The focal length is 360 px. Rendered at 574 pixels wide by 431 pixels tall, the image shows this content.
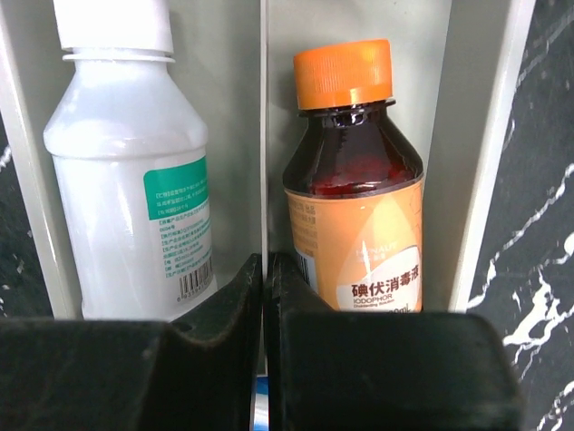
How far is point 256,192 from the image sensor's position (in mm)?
143

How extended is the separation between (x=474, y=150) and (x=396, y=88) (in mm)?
37

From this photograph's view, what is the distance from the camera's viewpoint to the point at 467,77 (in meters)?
0.115

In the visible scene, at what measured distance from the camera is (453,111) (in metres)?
0.123

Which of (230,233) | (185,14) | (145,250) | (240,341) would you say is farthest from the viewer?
(230,233)

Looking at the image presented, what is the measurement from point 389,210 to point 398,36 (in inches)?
2.62

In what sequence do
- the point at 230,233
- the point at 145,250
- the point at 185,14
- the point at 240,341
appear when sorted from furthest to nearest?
the point at 230,233 → the point at 185,14 → the point at 145,250 → the point at 240,341

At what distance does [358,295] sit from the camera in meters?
0.113

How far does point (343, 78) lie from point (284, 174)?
36mm

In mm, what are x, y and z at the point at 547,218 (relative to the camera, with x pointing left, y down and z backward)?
(-113, 1, -153)

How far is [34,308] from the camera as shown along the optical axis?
15.6cm

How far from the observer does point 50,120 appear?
0.099m

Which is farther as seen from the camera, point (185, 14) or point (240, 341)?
point (185, 14)

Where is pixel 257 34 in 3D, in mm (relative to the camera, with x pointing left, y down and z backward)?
(10, -65, -128)

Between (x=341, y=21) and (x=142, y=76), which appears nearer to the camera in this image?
(x=142, y=76)

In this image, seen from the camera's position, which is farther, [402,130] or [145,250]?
[402,130]

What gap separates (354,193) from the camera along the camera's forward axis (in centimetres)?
10.6

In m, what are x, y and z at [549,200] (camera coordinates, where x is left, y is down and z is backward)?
(-0.112, -0.006, -0.151)

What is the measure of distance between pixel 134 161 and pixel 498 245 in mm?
151

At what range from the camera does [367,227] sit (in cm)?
10.7

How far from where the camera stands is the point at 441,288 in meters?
0.132

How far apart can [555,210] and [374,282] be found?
0.101 metres

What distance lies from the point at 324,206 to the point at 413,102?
5.7 cm
